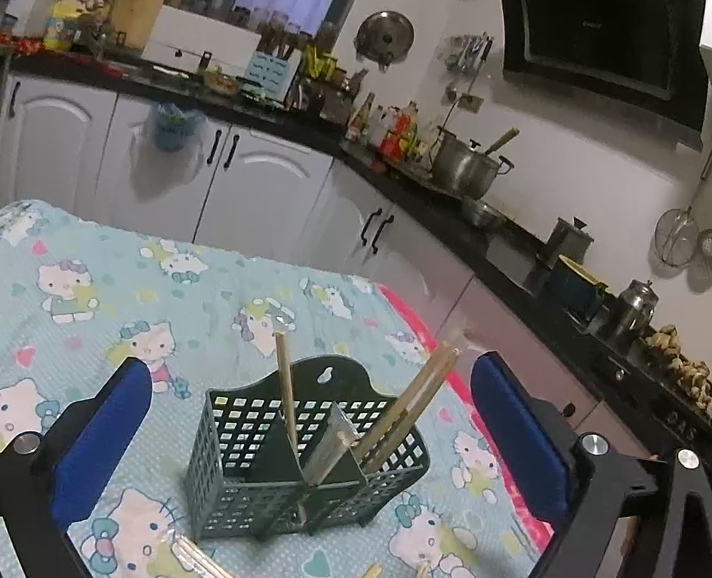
Given pixel (x=9, y=304) and pixel (x=269, y=212), return the one farther from the camera.
(a) pixel (x=9, y=304) (b) pixel (x=269, y=212)
Answer: b
Which has the larger depth value, pixel (x=491, y=464) or pixel (x=465, y=520)?
(a) pixel (x=491, y=464) (b) pixel (x=465, y=520)
Answer: a
I wonder if pixel (x=53, y=30) is further away from the camera than pixel (x=137, y=310).
(a) Yes (b) No
Answer: a
Give me the depth of pixel (x=540, y=58).
(a) 114.7 in (b) 72.4 in (c) 45.7 in (d) 181.9 in
Answer: c
Distance between pixel (x=491, y=464) and pixel (x=53, y=30) please
(a) 36.1 in (b) 78.5 in (c) 170.9 in
Answer: b
